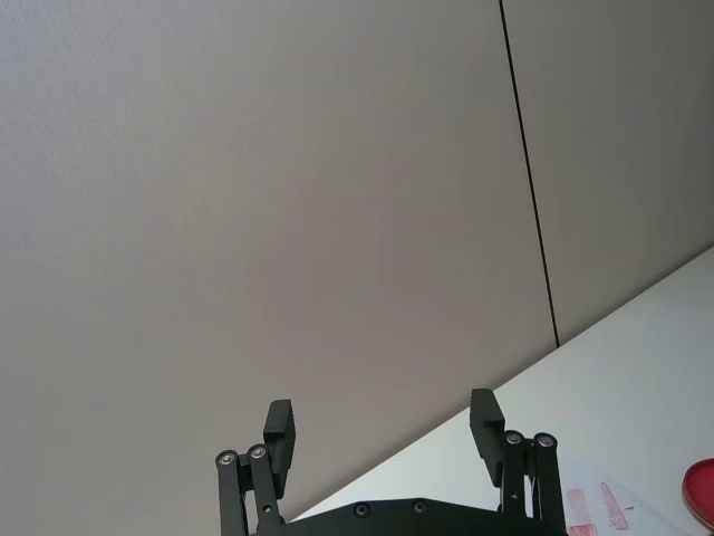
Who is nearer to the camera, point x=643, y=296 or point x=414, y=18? point x=414, y=18
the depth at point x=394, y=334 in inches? 16.5 inches
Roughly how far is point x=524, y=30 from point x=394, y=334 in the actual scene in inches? 12.8 inches
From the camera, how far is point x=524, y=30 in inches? 17.0 inches
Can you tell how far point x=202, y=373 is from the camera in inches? 13.7 inches
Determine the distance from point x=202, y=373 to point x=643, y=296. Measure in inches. 20.9 inches
